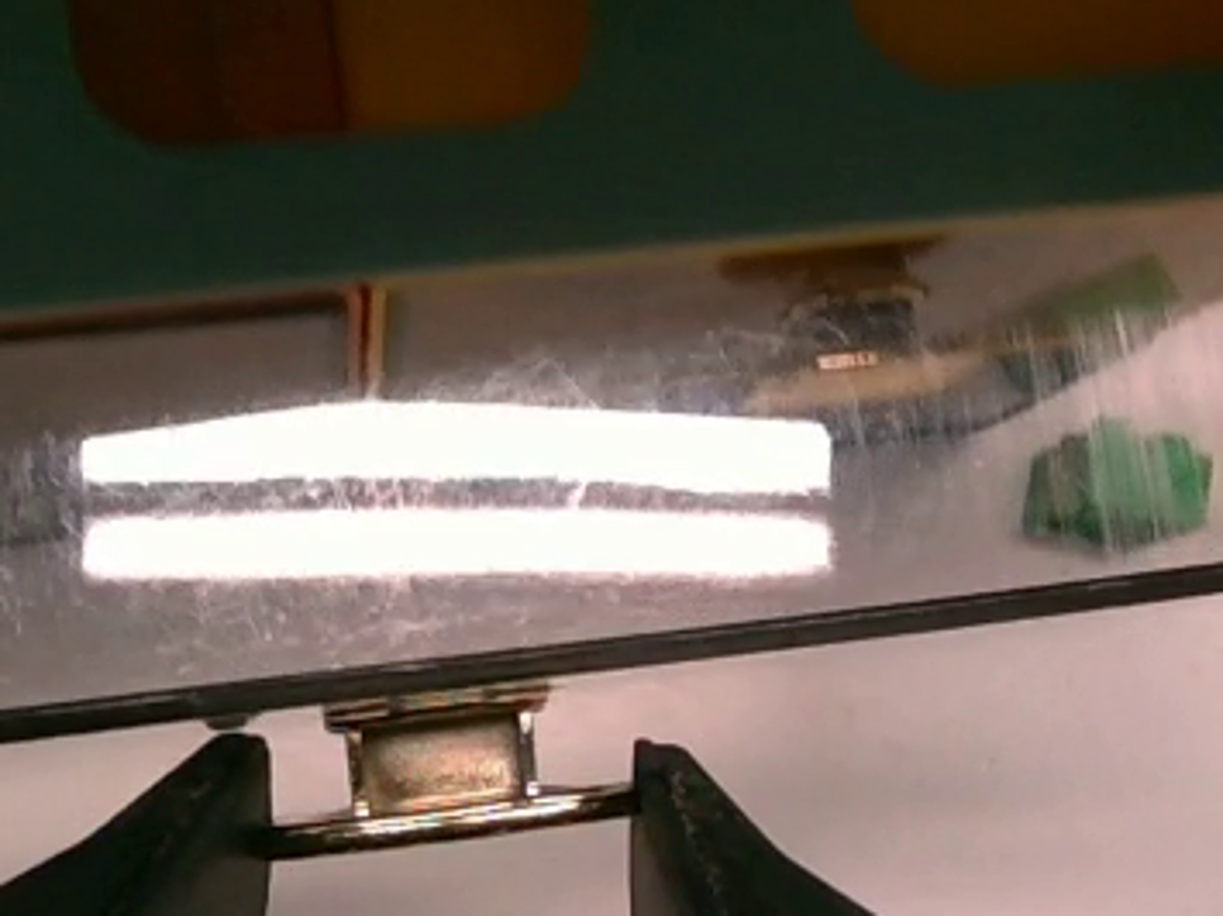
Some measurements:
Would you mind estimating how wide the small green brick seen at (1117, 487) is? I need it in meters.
0.035 m
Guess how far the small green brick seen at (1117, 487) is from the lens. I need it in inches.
14.1 in
